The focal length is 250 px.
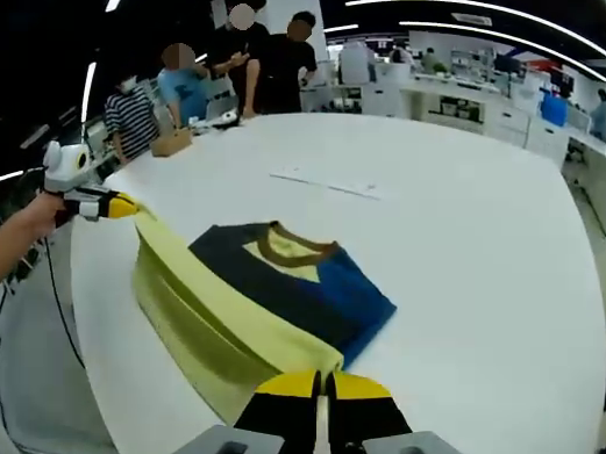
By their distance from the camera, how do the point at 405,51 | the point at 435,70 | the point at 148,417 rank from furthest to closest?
the point at 435,70 > the point at 405,51 > the point at 148,417

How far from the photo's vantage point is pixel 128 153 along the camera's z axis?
1523 millimetres

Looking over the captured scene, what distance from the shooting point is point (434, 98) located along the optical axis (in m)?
3.498

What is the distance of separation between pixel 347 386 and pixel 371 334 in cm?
16.0

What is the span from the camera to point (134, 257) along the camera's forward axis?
43.9cm

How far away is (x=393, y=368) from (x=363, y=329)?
53 mm

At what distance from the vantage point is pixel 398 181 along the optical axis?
1.545 ft

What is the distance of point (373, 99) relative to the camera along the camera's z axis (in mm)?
2043

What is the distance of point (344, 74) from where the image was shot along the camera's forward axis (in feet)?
6.873

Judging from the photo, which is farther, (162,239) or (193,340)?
(162,239)

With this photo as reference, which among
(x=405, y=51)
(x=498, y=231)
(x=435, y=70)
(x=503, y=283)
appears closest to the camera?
(x=503, y=283)

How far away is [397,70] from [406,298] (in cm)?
235.2

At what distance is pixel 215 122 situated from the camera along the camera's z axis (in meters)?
1.185

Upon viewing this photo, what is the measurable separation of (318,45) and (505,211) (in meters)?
3.321

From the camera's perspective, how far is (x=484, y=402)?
0.140m

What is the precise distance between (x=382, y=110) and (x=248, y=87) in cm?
138.9

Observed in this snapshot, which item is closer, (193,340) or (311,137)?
(193,340)

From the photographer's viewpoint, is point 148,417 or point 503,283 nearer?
point 148,417

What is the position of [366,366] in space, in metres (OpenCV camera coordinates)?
(0.062, 0.136, 0.207)

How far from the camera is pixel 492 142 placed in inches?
24.37

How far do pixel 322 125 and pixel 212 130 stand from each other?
0.717m

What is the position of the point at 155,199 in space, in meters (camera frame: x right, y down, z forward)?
(-0.457, -0.098, 0.662)

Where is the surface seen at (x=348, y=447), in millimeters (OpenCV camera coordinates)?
(12, 61, 47)
